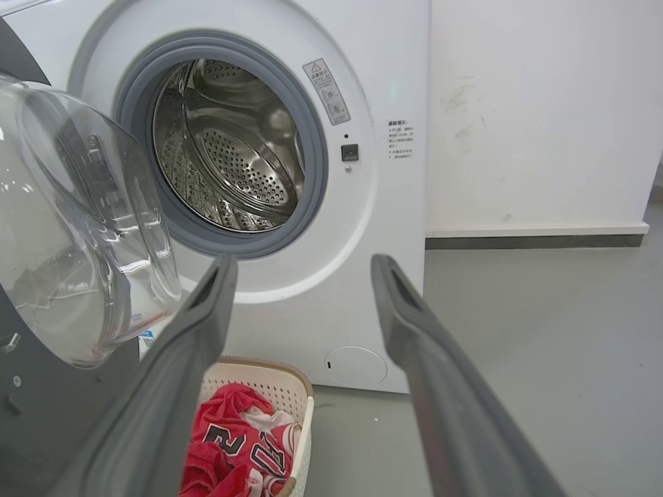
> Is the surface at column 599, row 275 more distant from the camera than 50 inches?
No
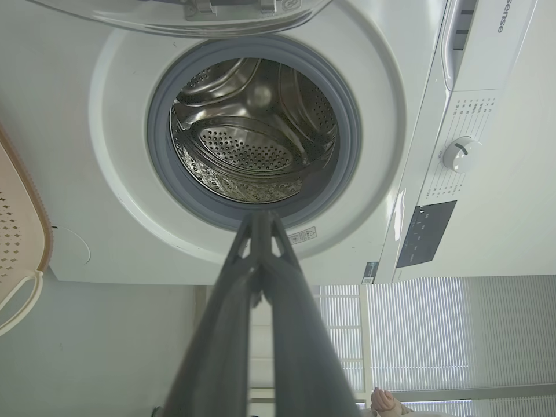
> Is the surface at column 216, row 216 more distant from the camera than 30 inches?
No
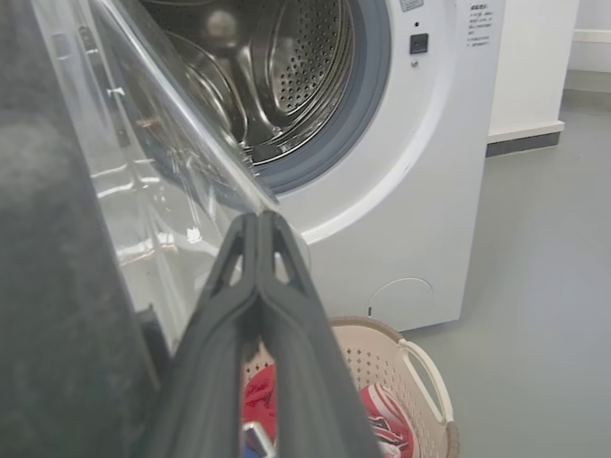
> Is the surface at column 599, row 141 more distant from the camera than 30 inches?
Yes
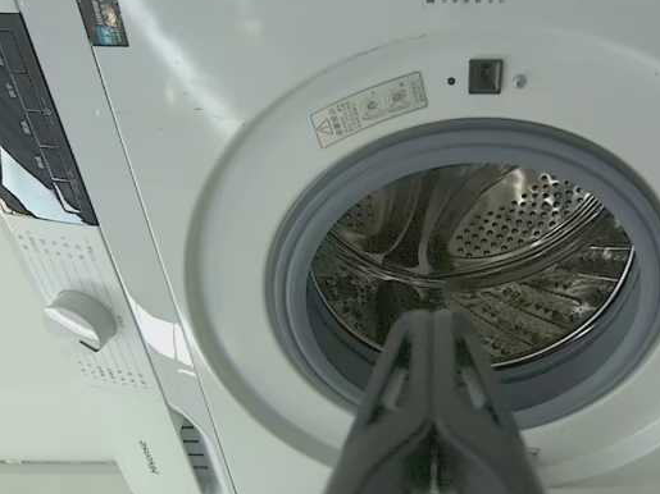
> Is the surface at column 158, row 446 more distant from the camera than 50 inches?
No
